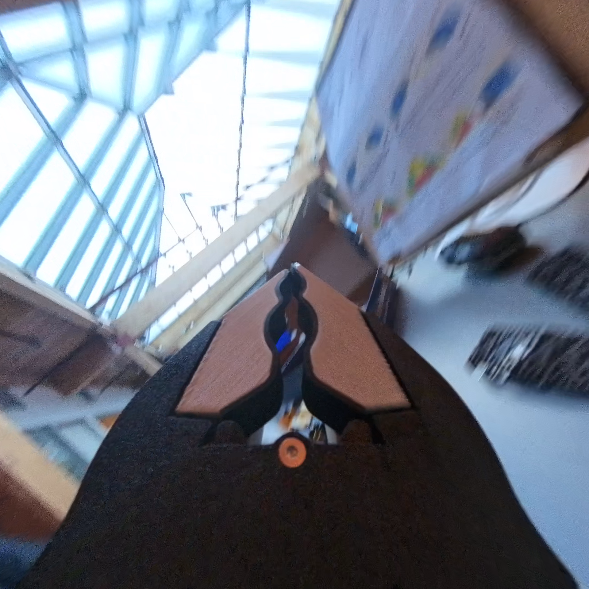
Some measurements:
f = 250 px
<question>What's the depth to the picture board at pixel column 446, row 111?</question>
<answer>Roughly 0.312 m</answer>
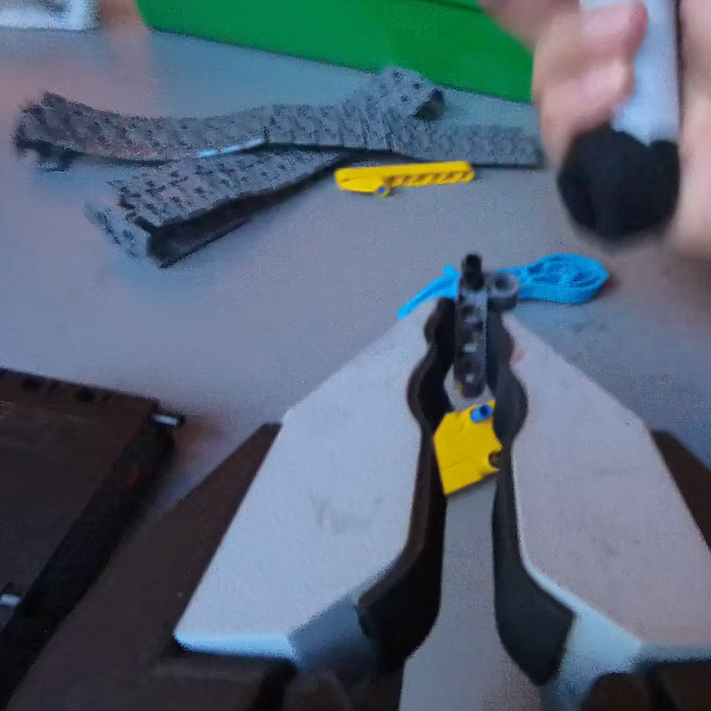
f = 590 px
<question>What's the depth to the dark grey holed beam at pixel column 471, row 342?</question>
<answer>Roughly 0.130 m</answer>
